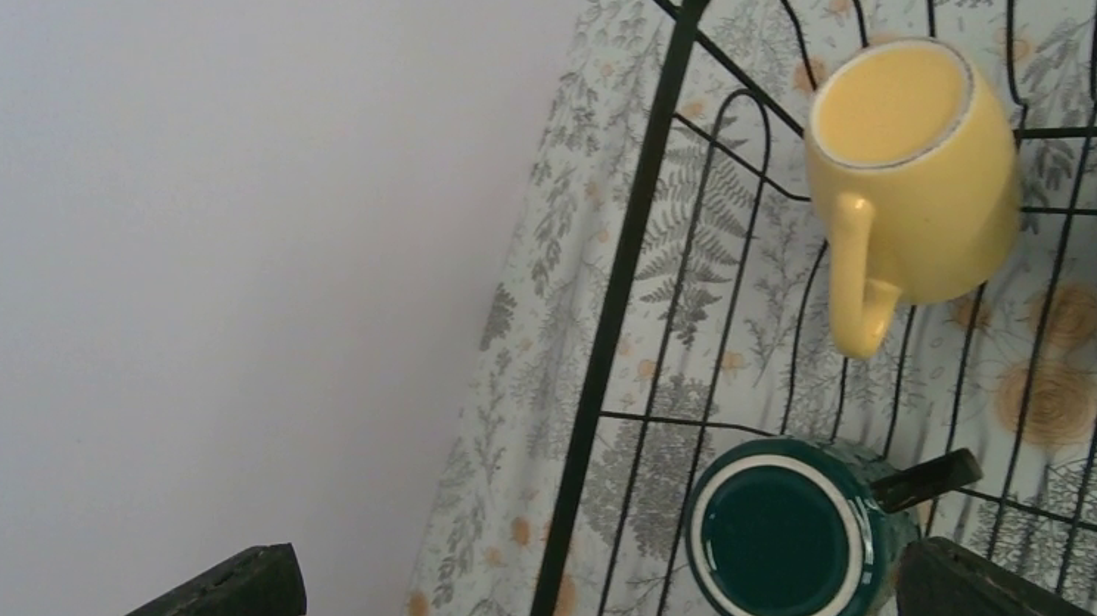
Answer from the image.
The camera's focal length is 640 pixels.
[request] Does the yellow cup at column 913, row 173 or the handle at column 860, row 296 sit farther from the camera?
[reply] The handle.
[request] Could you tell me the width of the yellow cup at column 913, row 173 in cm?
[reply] 7.5cm.
